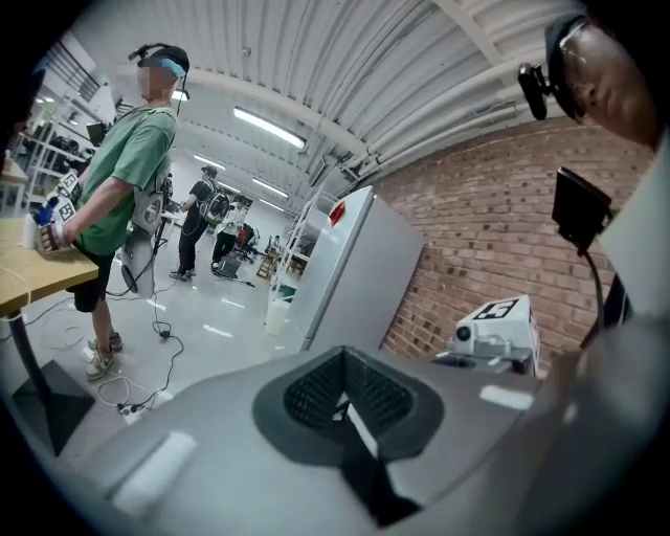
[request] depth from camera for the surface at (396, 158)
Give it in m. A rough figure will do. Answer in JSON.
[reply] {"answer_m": 1.5}
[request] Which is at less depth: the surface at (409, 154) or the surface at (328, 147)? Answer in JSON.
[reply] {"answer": "surface at (409, 154)"}
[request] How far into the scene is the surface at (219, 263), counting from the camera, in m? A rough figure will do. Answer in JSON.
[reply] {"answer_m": 2.8}
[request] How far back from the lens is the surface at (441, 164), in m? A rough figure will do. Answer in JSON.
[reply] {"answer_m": 1.1}
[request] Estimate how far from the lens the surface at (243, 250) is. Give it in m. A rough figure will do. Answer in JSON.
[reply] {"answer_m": 4.2}
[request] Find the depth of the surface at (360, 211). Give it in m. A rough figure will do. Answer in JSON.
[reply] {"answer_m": 0.7}
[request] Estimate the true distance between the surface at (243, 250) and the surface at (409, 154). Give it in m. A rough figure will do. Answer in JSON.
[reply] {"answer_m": 4.6}
